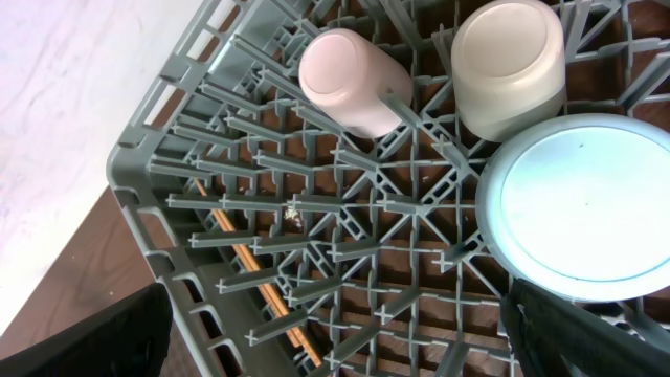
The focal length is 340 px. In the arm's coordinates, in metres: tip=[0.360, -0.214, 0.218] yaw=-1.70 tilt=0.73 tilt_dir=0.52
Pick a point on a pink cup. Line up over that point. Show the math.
Pink cup: at (352, 77)
Where the gripper would land: (452, 260)
Gap right in the picture ≈ -0.049 m
Gap up in the picture ≈ 0.128 m
Picture right, in the arm's axes = (cos(yaw), sin(yaw)) = (cos(-1.70), sin(-1.70)) = (-0.129, -0.992)
Picture up, in the arm's axes = (-sin(yaw), cos(yaw)) = (0.992, -0.129)
Move = gap right × picture right + gap up × picture up = -0.049 × (-0.129, -0.992) + 0.128 × (0.992, -0.129) = (0.133, 0.032) m
New position = tip + move = (0.360, -0.214) + (0.133, 0.032) = (0.493, -0.182) m
Length of the move = √(0.133² + 0.032²) = 0.137 m
Lined up to begin with (within 0.02 m)? 0.137 ≥ 0.02, so no
